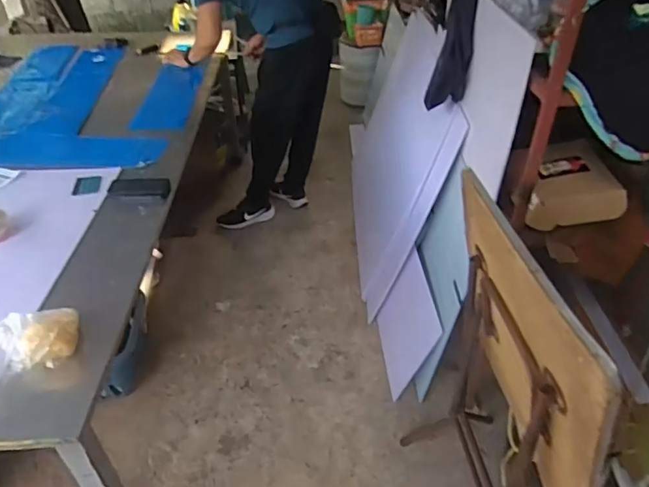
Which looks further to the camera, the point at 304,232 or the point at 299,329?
the point at 304,232

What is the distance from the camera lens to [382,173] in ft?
7.74

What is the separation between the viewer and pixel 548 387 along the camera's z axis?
901mm

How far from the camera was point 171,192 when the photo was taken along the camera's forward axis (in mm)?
1564

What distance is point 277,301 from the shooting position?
2.23 meters

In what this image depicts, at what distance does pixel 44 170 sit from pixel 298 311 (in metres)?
1.07

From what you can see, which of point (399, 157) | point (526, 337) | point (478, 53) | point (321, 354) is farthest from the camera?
point (399, 157)

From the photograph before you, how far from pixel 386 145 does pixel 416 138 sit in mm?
358

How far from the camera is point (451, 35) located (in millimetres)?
1639

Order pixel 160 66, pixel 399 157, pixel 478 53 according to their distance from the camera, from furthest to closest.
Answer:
pixel 160 66 → pixel 399 157 → pixel 478 53

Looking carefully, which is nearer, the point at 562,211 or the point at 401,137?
the point at 562,211

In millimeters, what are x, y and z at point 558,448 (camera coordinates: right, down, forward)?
(450, 395, 985)

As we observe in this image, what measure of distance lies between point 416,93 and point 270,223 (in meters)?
1.00

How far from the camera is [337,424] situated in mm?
1732

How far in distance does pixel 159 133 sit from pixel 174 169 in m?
0.26

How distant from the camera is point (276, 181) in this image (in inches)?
107.00

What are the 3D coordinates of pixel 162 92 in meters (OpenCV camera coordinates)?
(-0.698, -0.653, 2.274)

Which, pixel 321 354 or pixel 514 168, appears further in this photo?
pixel 321 354

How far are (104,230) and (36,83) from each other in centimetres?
137.1

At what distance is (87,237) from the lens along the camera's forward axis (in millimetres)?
1311

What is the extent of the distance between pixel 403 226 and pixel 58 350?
135.1 cm

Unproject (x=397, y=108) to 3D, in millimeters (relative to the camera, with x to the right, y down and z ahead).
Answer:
(344, -634, 2458)

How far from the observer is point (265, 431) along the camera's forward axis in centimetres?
173.5
